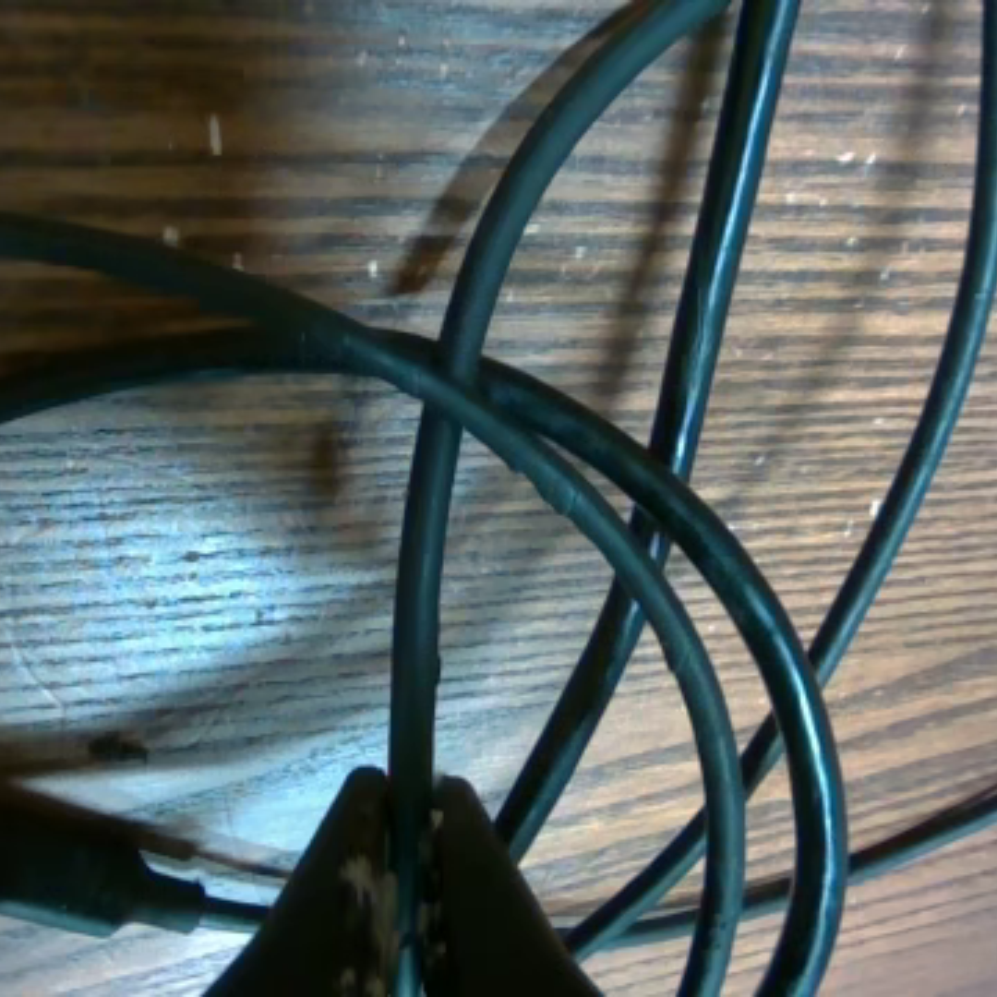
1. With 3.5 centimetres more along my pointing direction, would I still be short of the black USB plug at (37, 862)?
No.
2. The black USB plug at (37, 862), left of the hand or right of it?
Left.
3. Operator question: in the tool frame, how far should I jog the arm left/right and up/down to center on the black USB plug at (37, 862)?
Left 5.0 centimetres / down 2.3 centimetres.
